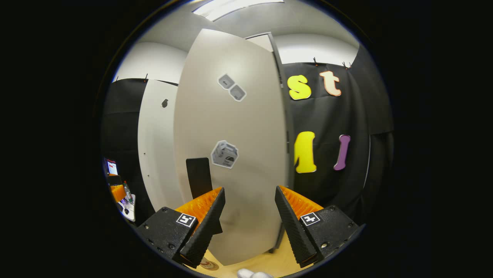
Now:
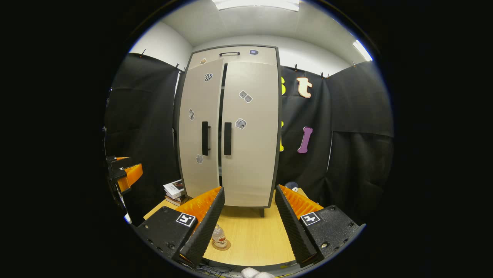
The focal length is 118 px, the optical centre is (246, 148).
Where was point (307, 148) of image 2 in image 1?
[345, 163]
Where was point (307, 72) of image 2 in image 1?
[328, 64]
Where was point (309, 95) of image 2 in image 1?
[338, 92]
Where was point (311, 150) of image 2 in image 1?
[349, 165]
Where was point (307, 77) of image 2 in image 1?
[331, 70]
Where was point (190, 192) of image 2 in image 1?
hidden
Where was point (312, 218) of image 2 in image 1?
on the gripper
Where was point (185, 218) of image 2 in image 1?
on the gripper
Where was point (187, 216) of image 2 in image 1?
on the gripper
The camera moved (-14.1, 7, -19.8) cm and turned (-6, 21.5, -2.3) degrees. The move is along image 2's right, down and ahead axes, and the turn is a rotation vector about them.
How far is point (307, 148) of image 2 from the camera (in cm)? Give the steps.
In image 1: (345, 163)
Lens distortion: too large to triangulate
Estimated depth ≈ 106.0 cm
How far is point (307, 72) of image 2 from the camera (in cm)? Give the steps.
In image 1: (328, 64)
Lens distortion: too large to triangulate
Estimated depth ≈ 86.0 cm
